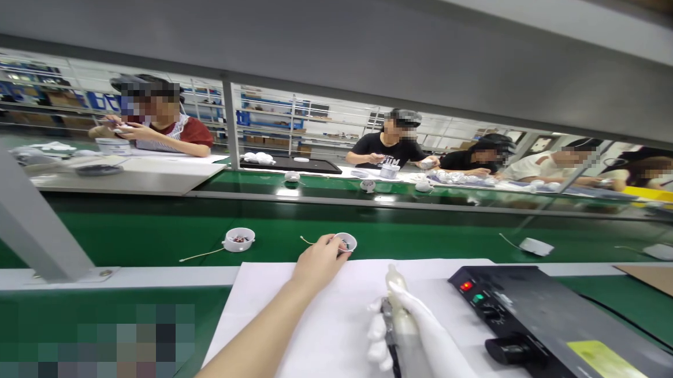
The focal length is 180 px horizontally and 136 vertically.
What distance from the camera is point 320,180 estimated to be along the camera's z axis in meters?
0.871

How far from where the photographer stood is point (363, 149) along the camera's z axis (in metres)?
1.262

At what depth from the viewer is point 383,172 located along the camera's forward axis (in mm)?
1073

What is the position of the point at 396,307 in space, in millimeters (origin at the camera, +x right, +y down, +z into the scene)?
(70, 185, 211)

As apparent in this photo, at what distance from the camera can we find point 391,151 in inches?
49.86

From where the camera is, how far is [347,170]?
3.470 ft

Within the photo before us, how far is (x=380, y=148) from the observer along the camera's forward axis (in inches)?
49.89

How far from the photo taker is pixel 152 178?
1.939 feet

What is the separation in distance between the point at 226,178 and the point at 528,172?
8.252 ft

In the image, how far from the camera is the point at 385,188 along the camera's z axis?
1.087m

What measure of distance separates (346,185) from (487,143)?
1.196 m

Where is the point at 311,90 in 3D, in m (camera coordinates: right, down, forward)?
(-0.099, -0.509, 0.719)

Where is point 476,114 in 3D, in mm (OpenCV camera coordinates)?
(625, -440, 851)

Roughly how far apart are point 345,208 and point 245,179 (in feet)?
2.168

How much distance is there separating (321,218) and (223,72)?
1012 millimetres

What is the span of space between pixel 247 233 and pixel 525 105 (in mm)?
1237

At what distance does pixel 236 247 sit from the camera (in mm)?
332
